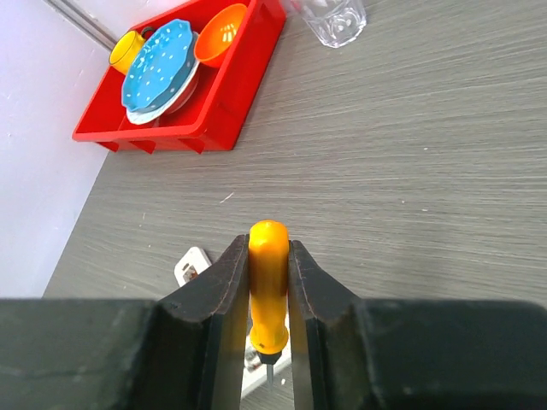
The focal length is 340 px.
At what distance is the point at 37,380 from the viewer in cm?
2.9

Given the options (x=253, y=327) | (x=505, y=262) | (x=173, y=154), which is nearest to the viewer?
(x=253, y=327)

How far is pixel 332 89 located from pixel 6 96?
639 mm

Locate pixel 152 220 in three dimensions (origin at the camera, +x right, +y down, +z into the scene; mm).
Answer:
(-197, 26, 539)

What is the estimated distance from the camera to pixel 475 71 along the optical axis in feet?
1.065

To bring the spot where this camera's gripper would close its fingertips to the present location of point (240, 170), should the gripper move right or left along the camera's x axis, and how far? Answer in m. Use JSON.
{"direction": "left", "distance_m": 0.044}

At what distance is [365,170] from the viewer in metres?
0.352

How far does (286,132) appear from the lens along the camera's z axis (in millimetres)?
441

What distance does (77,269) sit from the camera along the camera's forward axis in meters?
0.616

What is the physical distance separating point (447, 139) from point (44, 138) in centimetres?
75.9

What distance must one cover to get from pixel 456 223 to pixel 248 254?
0.228 meters

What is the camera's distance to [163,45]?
0.647 meters

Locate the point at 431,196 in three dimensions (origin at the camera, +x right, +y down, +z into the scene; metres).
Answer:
(0.142, -0.008, 0.303)

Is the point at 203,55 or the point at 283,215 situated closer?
the point at 283,215

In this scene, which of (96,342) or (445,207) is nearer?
(96,342)

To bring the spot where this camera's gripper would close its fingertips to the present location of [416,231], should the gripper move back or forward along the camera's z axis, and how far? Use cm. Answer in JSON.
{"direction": "forward", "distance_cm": 14.9}

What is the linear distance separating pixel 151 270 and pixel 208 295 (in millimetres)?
448

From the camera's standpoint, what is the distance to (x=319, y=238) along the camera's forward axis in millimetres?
352

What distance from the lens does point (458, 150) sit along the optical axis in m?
0.304

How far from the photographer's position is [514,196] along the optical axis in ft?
0.866

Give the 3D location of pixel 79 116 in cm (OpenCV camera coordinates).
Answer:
(-44.1, -19.9, 74.8)

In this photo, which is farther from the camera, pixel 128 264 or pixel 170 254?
pixel 128 264

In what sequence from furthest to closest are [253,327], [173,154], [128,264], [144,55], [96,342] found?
[144,55], [173,154], [128,264], [253,327], [96,342]

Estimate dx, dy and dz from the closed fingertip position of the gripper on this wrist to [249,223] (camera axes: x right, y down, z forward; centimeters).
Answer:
(-2.9, 0.5, 26.7)

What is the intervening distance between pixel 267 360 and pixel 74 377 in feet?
0.486

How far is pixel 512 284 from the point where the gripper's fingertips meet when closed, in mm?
205

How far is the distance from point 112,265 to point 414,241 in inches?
18.80
